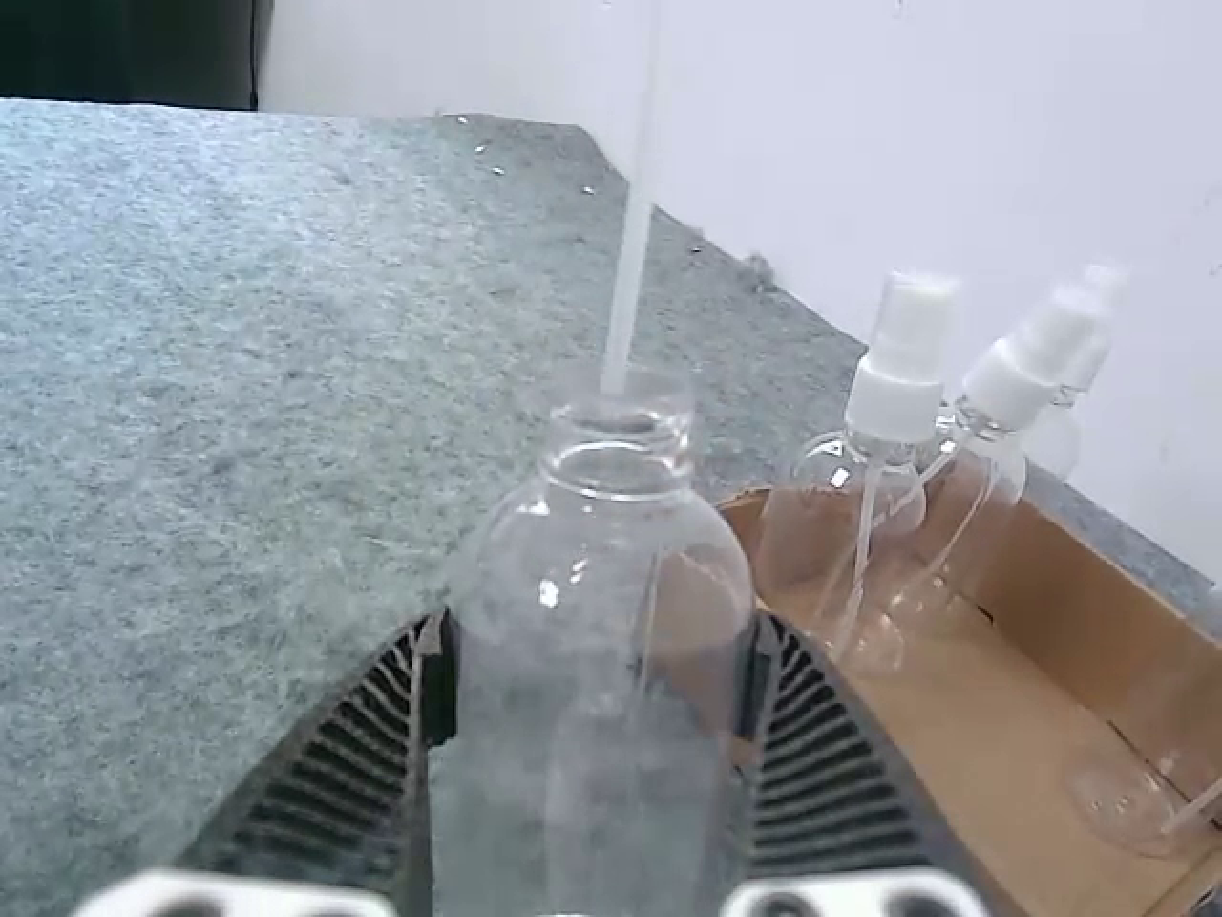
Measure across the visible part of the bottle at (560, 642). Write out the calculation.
Physical size ≈ 4.2 cm
Endpoints: (457, 634), (745, 659)
Apparent size = √((745 − 457)² + (659 − 634)²) = 289 px
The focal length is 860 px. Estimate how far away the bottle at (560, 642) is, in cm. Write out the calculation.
Distance from the camera = focal length × physical size ÷ apparent size = 860 × 4.2 ÷ 289 = 12.5 cm
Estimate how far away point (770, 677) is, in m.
0.12
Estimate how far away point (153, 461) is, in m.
0.30
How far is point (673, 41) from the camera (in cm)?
62.7
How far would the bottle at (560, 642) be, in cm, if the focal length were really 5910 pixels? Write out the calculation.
Distance from the camera = focal length × physical size ÷ apparent size = 5910 × 4.2 ÷ 289 = 85.9 cm
